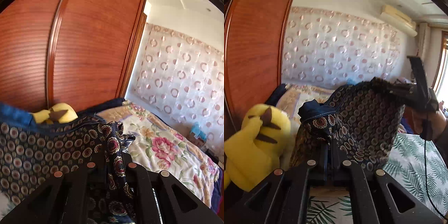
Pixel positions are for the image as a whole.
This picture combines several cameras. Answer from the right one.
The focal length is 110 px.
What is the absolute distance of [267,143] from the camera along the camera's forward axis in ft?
1.015

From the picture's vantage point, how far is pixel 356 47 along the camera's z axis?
1625mm

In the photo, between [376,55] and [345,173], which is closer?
[345,173]

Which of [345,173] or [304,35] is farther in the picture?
[304,35]

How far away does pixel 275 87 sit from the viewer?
0.908m

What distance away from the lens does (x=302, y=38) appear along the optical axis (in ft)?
4.818

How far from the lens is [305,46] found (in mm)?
1554

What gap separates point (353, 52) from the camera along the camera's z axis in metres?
1.682

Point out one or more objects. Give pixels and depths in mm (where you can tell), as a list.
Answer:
- palm-leaf sheet (419,164)
- wooden wardrobe door (245,60): 377 mm
- yellow plush toy (254,143)

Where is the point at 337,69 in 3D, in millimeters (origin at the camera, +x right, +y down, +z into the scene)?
(25, -760, 1828)

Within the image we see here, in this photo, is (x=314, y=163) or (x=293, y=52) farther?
(x=293, y=52)

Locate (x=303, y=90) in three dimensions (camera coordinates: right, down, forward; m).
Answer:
(-0.342, -0.234, 1.098)

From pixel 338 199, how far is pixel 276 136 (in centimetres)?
30.4

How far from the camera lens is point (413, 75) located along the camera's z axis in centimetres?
184.1

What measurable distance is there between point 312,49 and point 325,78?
594mm

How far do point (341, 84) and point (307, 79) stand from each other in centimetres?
63.8

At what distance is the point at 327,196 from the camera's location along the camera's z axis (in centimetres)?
16.9

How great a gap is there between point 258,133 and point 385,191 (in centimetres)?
39.9
